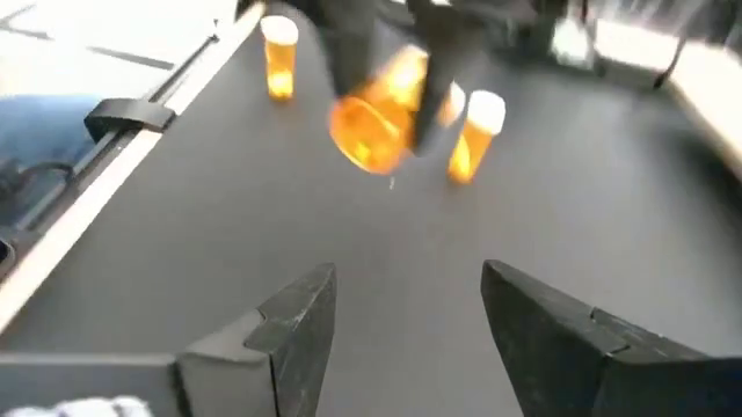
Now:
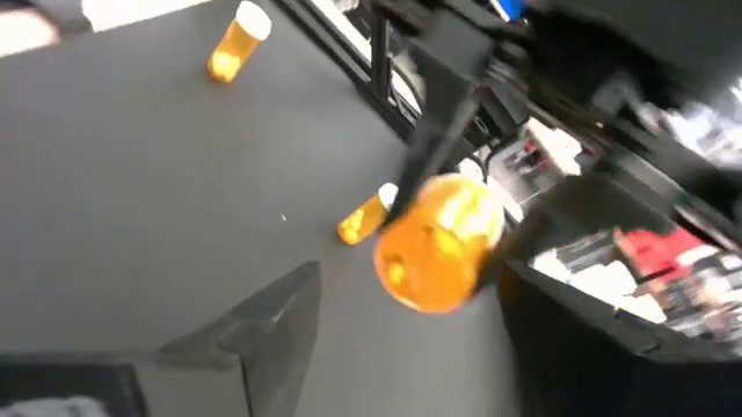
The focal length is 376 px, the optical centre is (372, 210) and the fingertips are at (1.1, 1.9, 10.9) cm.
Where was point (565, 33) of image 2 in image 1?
out of view
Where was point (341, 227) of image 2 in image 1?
[450, 171]
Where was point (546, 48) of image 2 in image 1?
out of view
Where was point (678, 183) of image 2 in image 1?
out of view
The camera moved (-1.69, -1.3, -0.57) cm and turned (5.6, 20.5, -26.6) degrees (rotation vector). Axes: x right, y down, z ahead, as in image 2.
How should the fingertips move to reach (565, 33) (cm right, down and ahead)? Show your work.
Match in image 1: out of view, so can't triangulate
Depth ≈ 11.7 cm
Right of the camera = (x − centre x) × depth ÷ focal length = (565 − 372) × 11.7 ÷ 376 = 6.0 cm
Down from the camera = (y − centre y) × depth ÷ focal length = (33 − 210) × 11.7 ÷ 376 = -5.5 cm
From the fingertips = (right, down, depth) − fingertips = (6.0, -5.5, 11.7) − (1.1, 1.9, 10.9) = (4.9, -7.4, 0.8) cm
Between the fingers? no
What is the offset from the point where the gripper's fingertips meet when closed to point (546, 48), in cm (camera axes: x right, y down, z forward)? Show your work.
Match in image 1: out of view, so can't triangulate
Depth ≈ 12.1 cm
Right of the camera = (x − centre x) × depth ÷ focal length = (546 − 372) × 12.1 ÷ 376 = 5.6 cm
Down from the camera = (y − centre y) × depth ÷ focal length = (48 − 210) × 12.1 ÷ 376 = -5.2 cm
From the fingertips = (right, down, depth) − fingertips = (5.6, -5.2, 12.1) − (1.1, 1.9, 10.9) = (4.5, -7.1, 1.2) cm
Between the fingers? no
